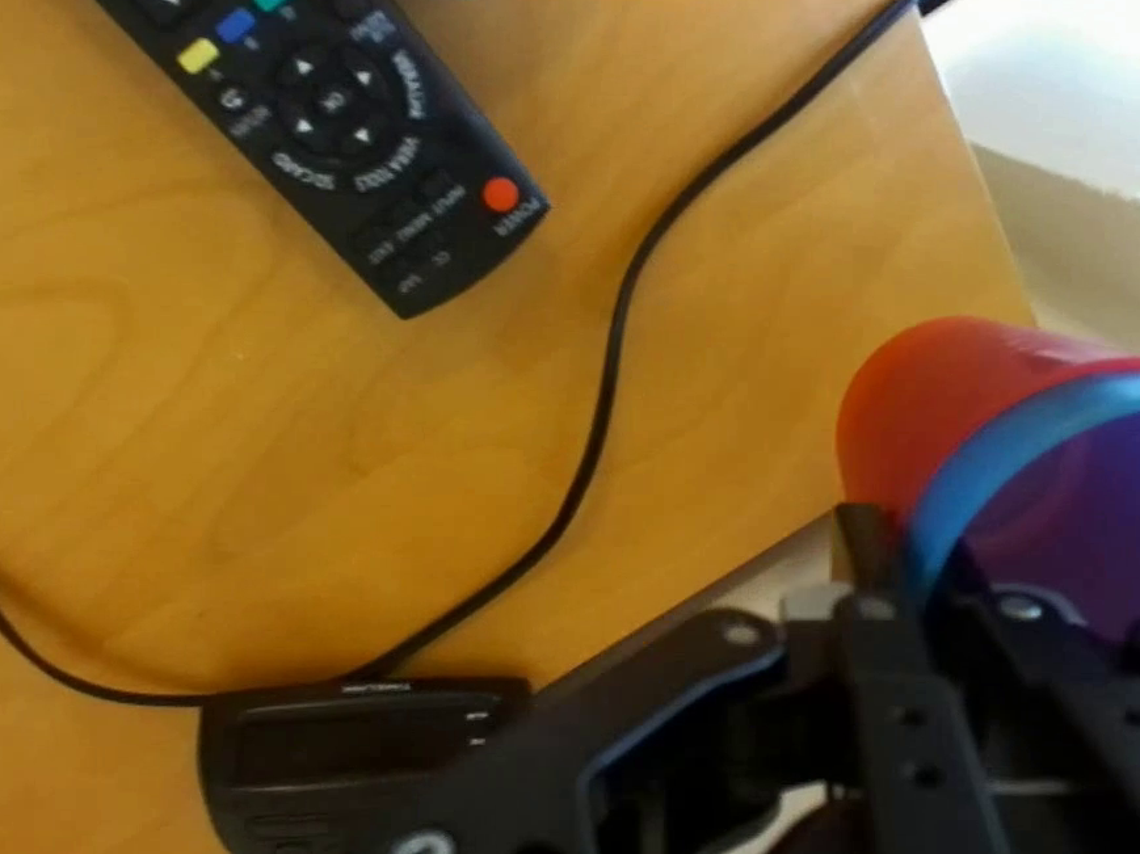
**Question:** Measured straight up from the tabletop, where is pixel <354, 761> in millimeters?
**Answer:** roughly 36 millimeters

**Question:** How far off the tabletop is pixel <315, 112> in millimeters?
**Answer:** roughly 25 millimeters

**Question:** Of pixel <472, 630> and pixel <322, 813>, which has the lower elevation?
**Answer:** pixel <472, 630>

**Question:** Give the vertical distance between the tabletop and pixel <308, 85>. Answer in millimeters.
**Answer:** roughly 25 millimeters

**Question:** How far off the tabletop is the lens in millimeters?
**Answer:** roughly 274 millimeters

